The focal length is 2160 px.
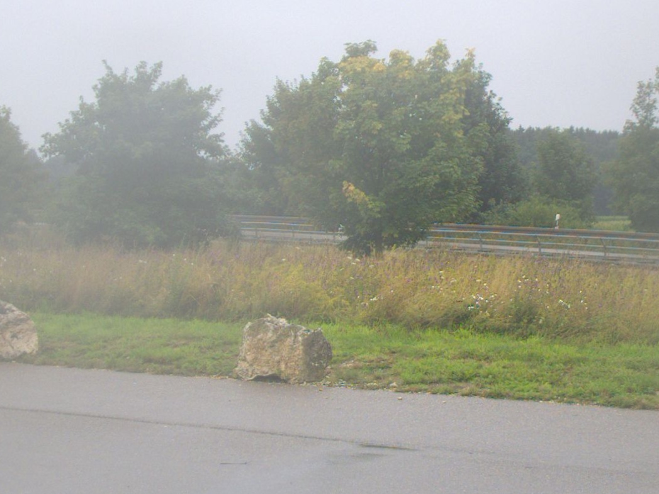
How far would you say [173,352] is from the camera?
878 inches

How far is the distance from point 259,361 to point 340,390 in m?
1.10

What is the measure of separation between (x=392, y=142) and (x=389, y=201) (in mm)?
1489

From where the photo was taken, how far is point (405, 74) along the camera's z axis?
55936mm

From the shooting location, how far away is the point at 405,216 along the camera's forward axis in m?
56.1

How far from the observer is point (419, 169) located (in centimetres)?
5556

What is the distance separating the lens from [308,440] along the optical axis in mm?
15728

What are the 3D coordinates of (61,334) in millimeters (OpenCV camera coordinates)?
(-3098, 1008, 24900)

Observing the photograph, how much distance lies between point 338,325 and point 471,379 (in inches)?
162

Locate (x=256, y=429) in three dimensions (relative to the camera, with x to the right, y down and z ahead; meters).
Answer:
(-0.55, 1.35, 16.09)

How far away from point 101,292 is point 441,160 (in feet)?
94.9

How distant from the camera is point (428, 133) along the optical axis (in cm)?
5617

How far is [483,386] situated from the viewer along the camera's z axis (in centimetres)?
1927

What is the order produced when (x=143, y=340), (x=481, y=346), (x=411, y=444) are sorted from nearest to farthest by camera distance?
1. (x=411, y=444)
2. (x=481, y=346)
3. (x=143, y=340)

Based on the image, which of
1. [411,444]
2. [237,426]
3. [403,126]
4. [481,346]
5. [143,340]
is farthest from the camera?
[403,126]

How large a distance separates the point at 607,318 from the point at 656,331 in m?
0.63

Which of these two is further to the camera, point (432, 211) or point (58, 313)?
point (432, 211)

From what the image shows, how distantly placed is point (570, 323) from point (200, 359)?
3.78m

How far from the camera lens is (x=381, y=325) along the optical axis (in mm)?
23177

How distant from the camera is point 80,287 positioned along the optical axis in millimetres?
28500

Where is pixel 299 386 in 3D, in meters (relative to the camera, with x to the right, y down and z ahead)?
(-0.27, 1.29, 20.02)

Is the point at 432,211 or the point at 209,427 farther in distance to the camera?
the point at 432,211

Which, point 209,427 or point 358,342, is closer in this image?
point 209,427
